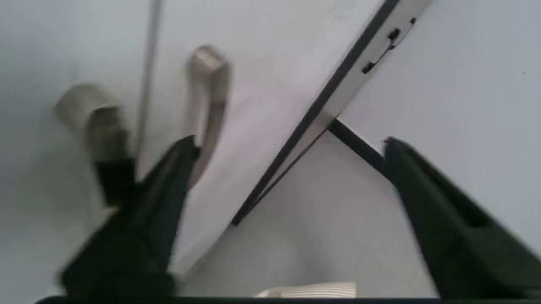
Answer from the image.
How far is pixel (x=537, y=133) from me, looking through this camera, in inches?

It's 34.1 inches away.

